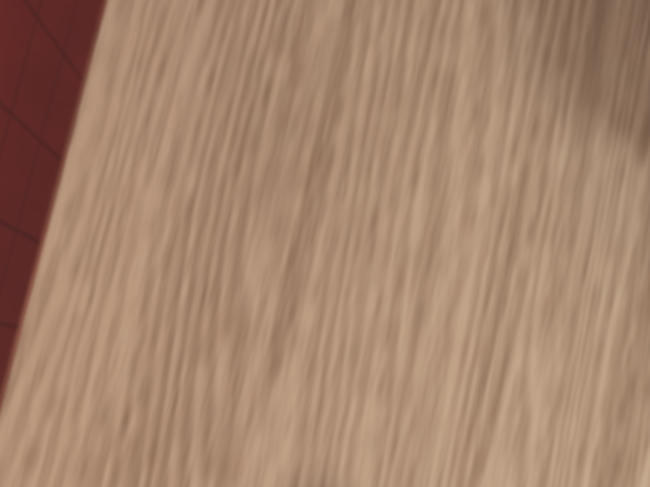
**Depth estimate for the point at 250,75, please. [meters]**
0.299 meters

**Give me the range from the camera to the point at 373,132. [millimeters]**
297 millimeters

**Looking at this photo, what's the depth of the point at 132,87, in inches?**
11.7 inches

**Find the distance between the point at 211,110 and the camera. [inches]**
11.7 inches

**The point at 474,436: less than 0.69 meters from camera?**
yes

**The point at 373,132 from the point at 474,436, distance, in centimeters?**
10.3 centimeters

